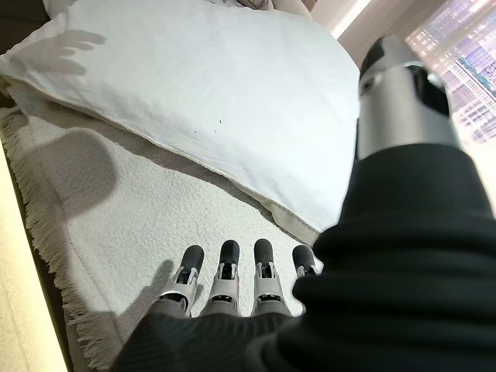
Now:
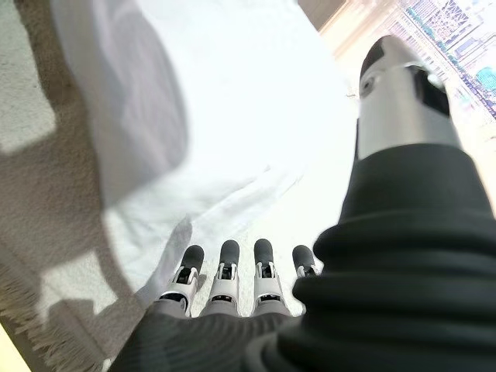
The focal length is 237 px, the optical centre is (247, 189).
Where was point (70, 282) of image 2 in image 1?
[115, 290]
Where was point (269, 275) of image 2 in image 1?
on the gripper
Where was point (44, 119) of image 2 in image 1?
[117, 159]
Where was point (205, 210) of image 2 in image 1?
hidden
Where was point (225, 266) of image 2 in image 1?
on the gripper
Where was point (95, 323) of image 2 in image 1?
[127, 327]
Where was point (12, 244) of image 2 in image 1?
[78, 253]
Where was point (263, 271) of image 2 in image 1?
on the gripper
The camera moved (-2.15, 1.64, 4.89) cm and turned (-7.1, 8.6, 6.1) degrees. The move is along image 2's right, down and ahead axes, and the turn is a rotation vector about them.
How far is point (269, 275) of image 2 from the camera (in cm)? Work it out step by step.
Match in image 1: it moves with the camera, so can't triangulate
Depth ≈ 12.3 cm
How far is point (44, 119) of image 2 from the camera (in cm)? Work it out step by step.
Match in image 1: (117, 159)
Lens distortion: small
Corrected for the turn = (117, 159) rotated by (7.1, -8.6, -6.1) degrees = (58, 142)
Shift in y = 142 - 119 = 23 px
Pixels from centre = 142 - 189 = -47 px
Depth = (focal length × move down - pixels from centre × move ahead) / shift = (237 × 1.64 - (-47) × 4.89) / 23 = (388.68 - (-229.83)) / 23 = 618.51 / 23 = 26.9 cm
